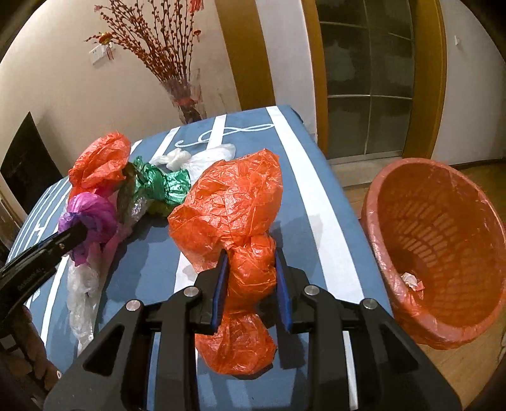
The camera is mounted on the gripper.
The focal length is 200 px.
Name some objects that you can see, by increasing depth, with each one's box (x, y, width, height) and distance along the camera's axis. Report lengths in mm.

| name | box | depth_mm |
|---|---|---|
| white plastic bag | [181, 144, 55, 42] | 274 |
| white plastic bag | [150, 148, 41, 24] | 280 |

